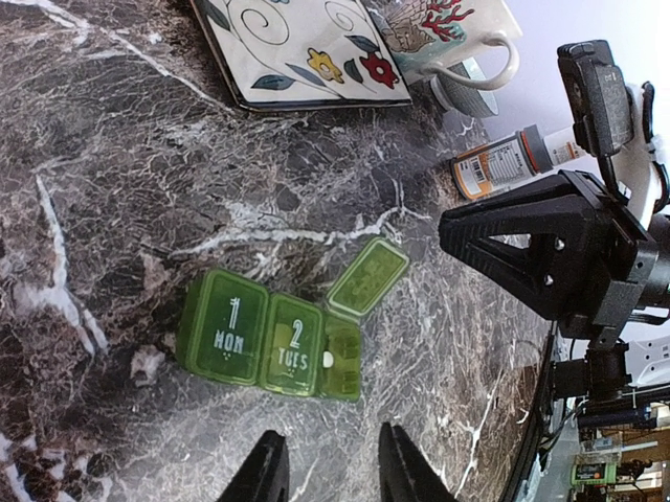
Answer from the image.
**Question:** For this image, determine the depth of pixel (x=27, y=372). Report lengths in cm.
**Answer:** The camera is 8.7 cm from pixel (x=27, y=372).

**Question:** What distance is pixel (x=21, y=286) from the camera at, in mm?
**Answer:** Roughly 93 mm from the viewpoint.

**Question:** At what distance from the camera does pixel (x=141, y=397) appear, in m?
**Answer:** It's 0.115 m away.

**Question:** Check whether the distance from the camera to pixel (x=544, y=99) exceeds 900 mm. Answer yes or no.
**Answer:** no

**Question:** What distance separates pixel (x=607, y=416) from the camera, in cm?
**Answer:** It's roughly 60.7 cm from the lens.

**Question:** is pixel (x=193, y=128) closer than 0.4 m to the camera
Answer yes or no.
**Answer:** yes

